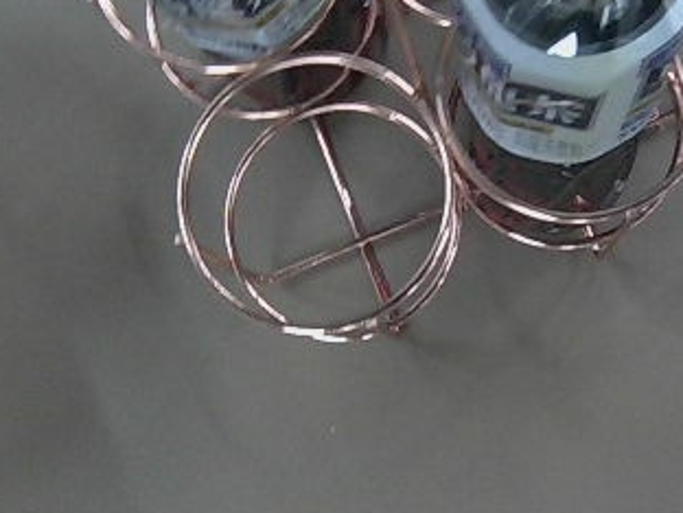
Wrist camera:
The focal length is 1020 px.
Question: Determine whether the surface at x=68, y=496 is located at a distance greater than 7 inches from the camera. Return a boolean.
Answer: true

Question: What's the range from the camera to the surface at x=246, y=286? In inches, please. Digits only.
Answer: 16.6

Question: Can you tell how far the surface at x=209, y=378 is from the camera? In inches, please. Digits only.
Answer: 16.7

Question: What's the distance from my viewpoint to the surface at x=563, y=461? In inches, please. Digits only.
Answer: 15.7

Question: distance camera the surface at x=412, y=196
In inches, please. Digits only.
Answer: 16.5

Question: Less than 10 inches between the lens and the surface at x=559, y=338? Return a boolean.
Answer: false

